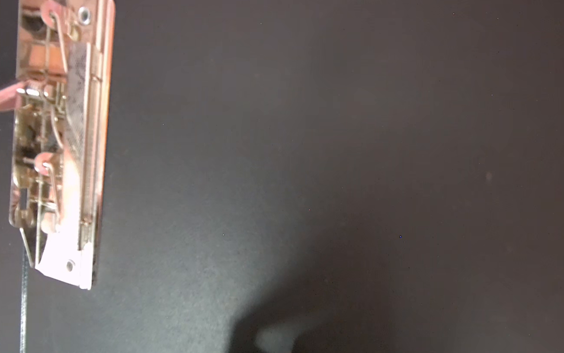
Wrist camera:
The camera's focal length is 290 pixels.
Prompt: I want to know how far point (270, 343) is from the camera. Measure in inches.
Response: Approx. 3.7 in.

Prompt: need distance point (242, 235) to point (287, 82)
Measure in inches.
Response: Approx. 1.8 in.

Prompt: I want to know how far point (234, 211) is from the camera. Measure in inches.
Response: Approx. 3.7 in.

